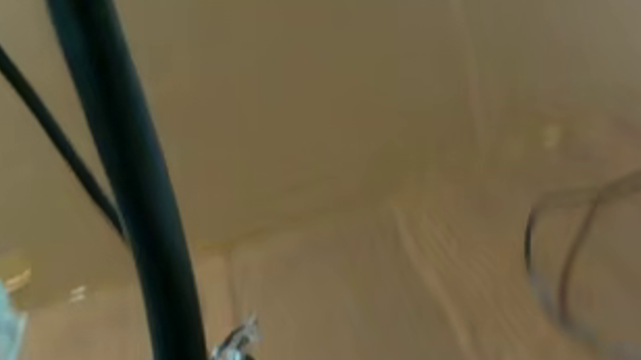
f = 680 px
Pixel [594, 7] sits 767 mm from the camera.
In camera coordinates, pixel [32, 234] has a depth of 759 mm.
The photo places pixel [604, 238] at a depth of 669 mm.
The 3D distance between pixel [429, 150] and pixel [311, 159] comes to 136 mm.
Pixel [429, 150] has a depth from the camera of 809 mm.
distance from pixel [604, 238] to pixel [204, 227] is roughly 410 mm
